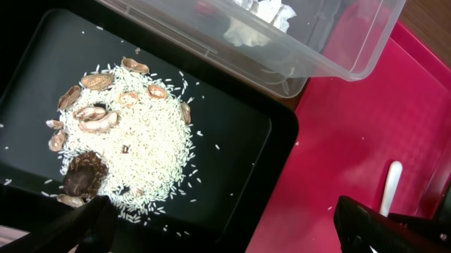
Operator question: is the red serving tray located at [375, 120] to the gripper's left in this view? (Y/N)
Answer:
N
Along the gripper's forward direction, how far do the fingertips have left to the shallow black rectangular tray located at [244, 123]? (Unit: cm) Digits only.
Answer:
16.5
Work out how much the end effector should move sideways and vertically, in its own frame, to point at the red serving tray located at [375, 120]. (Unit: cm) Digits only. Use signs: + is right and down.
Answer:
[20.8, 5.8]
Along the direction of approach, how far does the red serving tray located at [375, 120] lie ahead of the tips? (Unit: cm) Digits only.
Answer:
21.8
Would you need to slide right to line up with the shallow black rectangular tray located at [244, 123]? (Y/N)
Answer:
Y
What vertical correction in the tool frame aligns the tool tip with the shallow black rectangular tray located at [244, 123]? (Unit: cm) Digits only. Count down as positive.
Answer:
3.8
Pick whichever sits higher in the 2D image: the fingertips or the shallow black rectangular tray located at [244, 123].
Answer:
the shallow black rectangular tray located at [244, 123]
